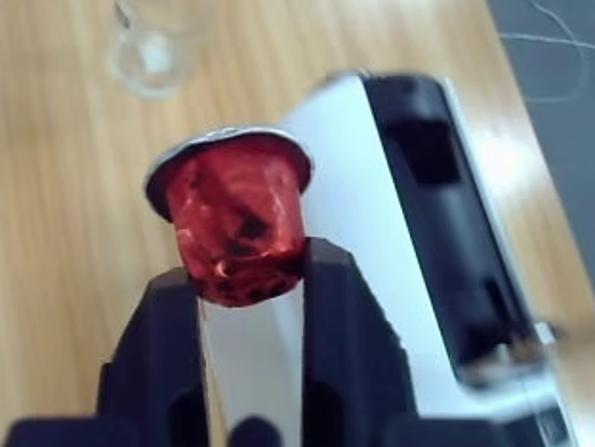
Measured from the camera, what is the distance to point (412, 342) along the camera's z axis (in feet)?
0.77

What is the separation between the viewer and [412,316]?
0.779 feet

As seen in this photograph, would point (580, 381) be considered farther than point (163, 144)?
Yes

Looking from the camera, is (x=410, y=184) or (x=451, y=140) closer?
(x=410, y=184)

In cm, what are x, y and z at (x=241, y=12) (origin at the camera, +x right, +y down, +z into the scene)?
(-5.2, -18.9, 53.3)

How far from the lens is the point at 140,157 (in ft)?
1.44

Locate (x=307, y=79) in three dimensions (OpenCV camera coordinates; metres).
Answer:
(0.009, -0.130, 0.538)

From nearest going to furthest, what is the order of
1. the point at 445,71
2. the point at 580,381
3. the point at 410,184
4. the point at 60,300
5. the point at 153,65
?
the point at 410,184 < the point at 60,300 < the point at 153,65 < the point at 580,381 < the point at 445,71

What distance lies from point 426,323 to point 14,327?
270mm

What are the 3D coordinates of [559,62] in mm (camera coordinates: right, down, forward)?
(860, -524, 2016)

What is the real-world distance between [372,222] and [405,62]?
1.277ft

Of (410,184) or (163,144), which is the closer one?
(410,184)

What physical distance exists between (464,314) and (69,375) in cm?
25.8

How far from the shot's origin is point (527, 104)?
1863 mm

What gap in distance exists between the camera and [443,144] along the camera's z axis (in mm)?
278

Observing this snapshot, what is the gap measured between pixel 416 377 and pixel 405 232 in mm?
61

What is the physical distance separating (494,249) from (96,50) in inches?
13.66

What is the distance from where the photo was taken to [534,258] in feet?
1.90

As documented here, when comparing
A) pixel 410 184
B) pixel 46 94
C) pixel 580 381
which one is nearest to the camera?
pixel 410 184

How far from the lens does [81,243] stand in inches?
15.56

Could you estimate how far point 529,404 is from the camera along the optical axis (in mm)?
237

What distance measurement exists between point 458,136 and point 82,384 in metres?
0.28

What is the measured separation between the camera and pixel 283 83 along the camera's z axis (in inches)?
20.64
